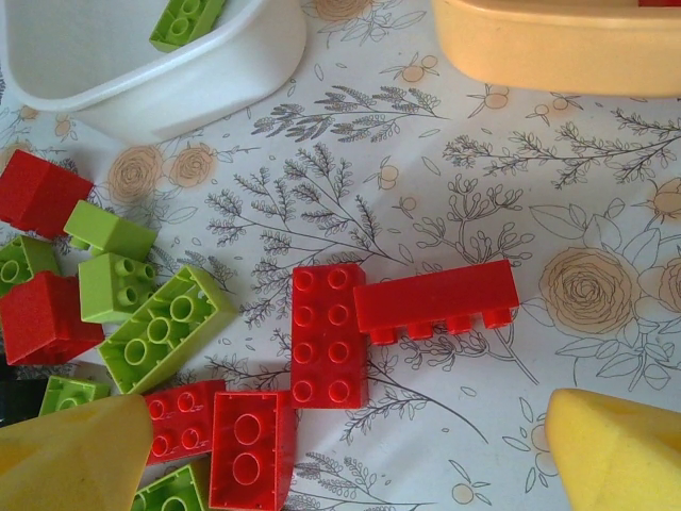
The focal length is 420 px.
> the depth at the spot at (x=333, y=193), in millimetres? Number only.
223
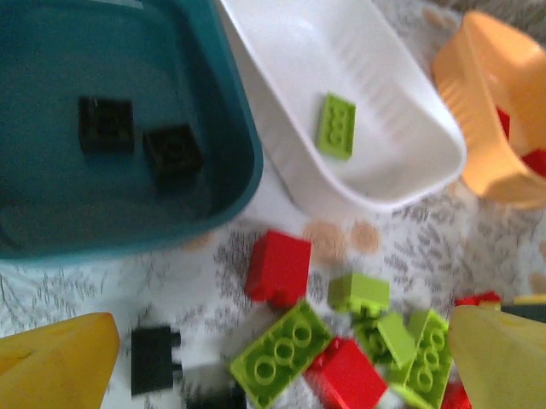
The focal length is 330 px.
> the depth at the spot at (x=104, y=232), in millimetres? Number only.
206
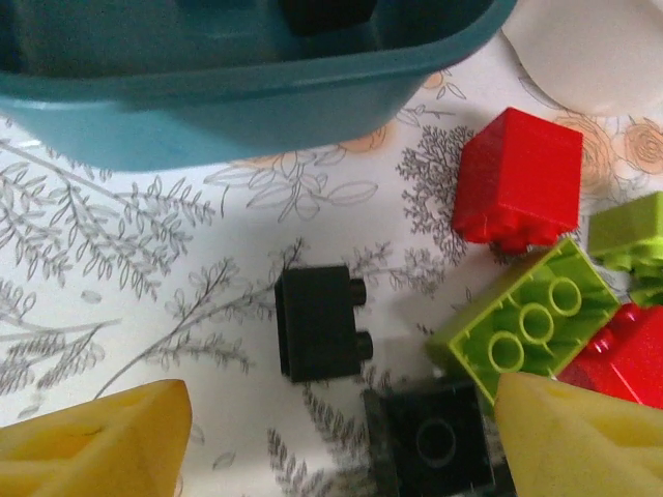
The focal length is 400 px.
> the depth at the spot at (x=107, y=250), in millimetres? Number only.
132
